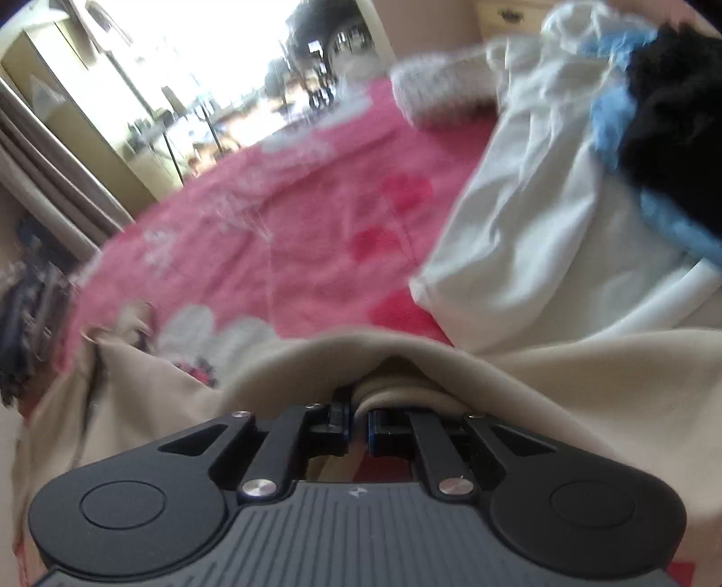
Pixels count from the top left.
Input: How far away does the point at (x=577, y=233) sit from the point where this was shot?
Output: approx. 155 mm
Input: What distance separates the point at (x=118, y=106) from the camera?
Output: approx. 1393 mm
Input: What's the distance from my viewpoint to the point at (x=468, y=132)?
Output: approx. 307 mm
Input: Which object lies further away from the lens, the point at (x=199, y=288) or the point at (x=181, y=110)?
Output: the point at (x=181, y=110)
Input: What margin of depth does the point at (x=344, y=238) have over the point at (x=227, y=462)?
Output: approx. 222 mm
